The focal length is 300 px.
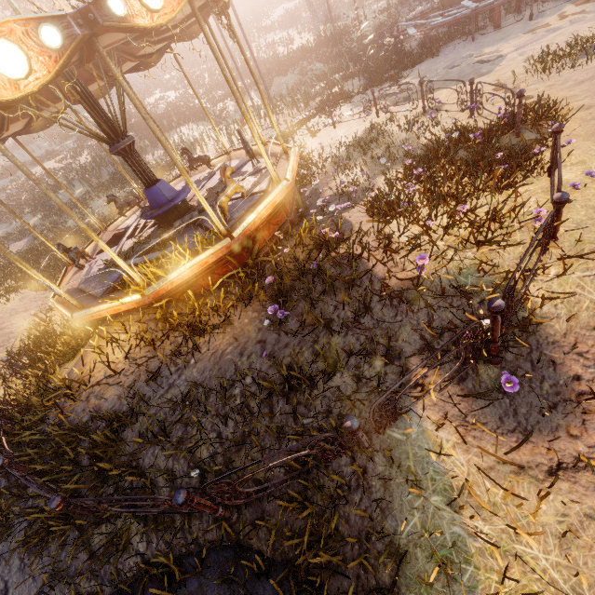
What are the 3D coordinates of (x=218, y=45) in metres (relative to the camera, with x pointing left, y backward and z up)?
(2.14, -8.02, 6.80)

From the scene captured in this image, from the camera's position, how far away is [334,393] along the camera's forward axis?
374 centimetres

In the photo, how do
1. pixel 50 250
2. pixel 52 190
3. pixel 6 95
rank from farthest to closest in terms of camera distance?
1. pixel 52 190
2. pixel 50 250
3. pixel 6 95

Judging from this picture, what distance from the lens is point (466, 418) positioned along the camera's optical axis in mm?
3504

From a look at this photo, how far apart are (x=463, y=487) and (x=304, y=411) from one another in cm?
187

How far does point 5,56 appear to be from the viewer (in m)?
3.54

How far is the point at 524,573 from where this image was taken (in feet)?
7.98

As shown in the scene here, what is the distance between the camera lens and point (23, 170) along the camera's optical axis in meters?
4.38

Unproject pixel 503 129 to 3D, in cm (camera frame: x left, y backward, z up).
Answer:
(-461, -669, 376)

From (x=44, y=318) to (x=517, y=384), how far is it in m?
12.0

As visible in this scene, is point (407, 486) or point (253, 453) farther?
point (253, 453)

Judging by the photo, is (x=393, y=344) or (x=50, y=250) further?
(x=50, y=250)

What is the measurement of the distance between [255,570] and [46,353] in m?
8.19

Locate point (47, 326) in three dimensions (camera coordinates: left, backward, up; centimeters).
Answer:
(728, -868, -84)

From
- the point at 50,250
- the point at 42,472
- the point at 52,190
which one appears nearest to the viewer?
the point at 42,472

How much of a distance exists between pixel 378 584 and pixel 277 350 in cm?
295

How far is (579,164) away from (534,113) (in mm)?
2176

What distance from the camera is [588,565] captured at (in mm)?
2567

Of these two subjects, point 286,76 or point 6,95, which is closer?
point 6,95

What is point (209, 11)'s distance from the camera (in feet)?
25.3

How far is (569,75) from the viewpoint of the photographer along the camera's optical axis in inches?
304

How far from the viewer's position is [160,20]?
4.31m

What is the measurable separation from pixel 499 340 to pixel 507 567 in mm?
2187
